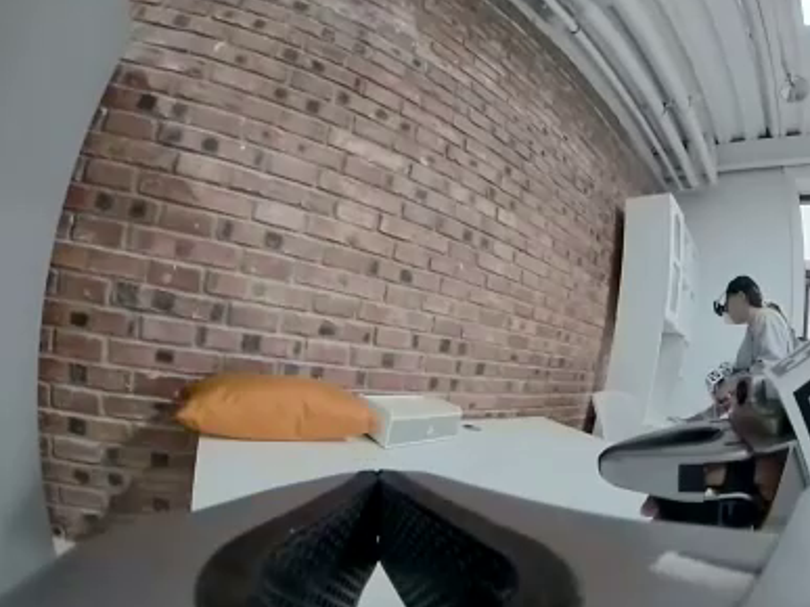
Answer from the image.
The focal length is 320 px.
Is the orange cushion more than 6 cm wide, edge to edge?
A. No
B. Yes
B
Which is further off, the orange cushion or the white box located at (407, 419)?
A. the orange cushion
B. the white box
B
